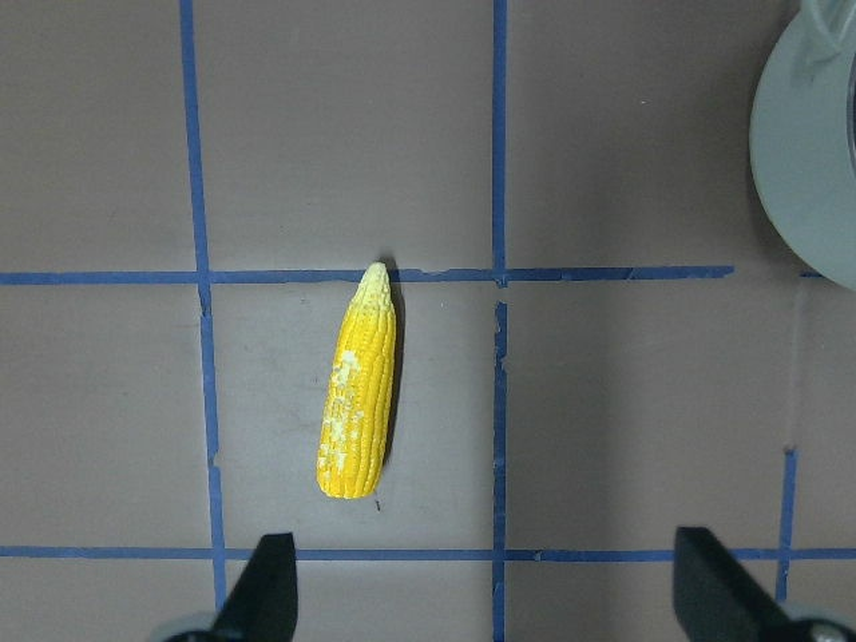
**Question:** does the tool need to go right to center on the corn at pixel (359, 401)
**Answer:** No

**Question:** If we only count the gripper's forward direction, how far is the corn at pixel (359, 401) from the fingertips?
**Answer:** 11.9 in

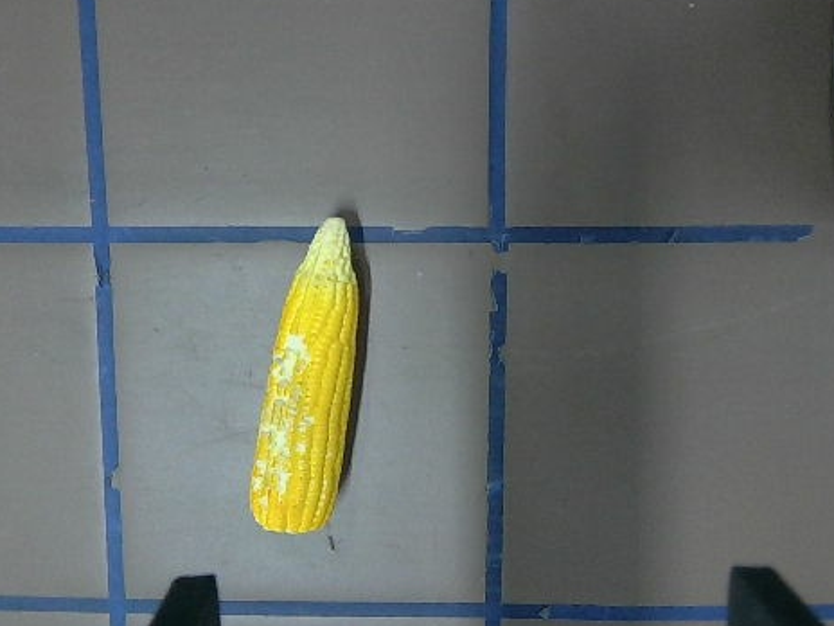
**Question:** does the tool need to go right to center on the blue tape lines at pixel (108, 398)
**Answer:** No

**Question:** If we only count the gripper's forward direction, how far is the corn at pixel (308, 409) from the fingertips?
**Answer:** 12.0 in

